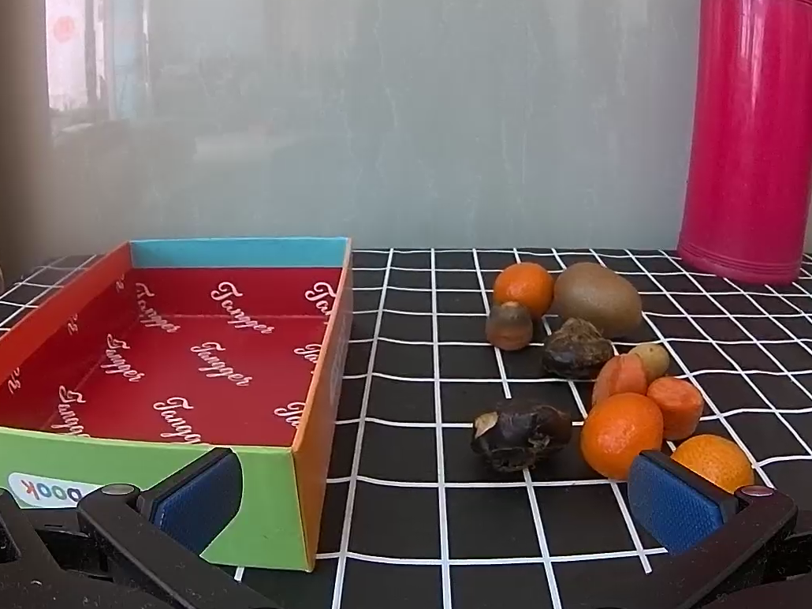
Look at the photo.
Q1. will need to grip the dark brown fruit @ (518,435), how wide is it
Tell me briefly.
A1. Around 4.0 cm, I'd say.

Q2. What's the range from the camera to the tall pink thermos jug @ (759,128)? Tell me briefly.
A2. Depth: 45.9 cm.

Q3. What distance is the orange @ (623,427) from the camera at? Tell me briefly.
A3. Close to 24.2 cm.

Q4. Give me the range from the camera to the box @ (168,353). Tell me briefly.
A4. I'd say 35.0 cm.

